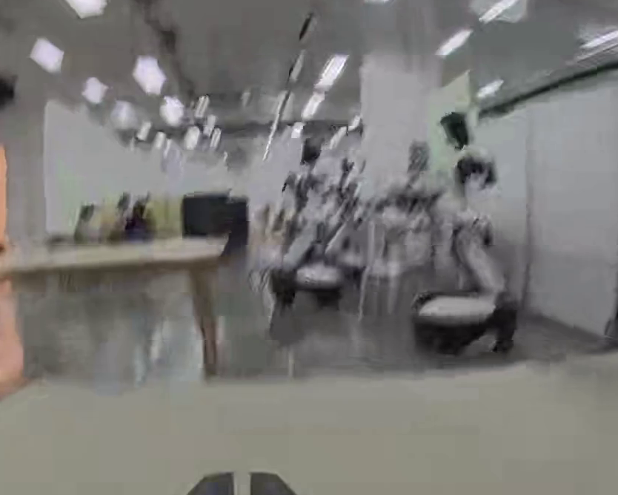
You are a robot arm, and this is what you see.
Q1. How far off is pixel (344, 338) from whoever took this picture? Report lengths in metres. Answer in JSON.
A1. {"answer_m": 3.25}

Q2. Pixel (453, 344) is how far from the camera? Report lengths in metres. Answer in JSON.
A2. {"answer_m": 2.53}

Q3. Depth-wise, which is further back, pixel (280, 320) or pixel (539, 277)? Answer in JSON.
A3. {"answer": "pixel (280, 320)"}

Q4. Of pixel (538, 128) and pixel (380, 386), which has the smaller depth? Answer in JSON.
A4. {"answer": "pixel (380, 386)"}

Q5. So how far away from us is pixel (333, 332) in this picture? Report lengths in metres. Answer in JSON.
A5. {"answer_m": 3.46}

Q6. What is the true 3D distance from pixel (344, 338) to pixel (333, 332)? Report lengths in metres. Answer in JSON.
A6. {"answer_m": 0.22}

